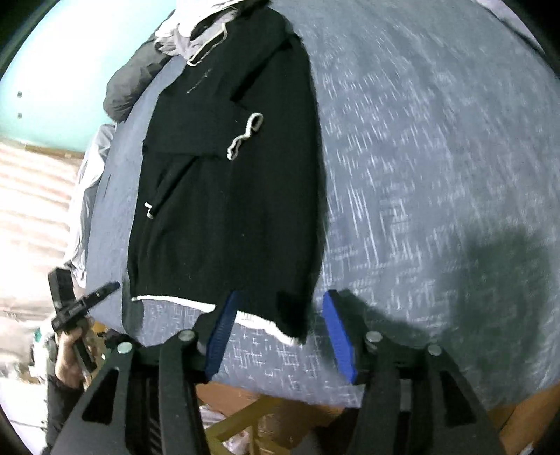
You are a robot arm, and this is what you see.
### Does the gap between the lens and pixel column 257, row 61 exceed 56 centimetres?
No.

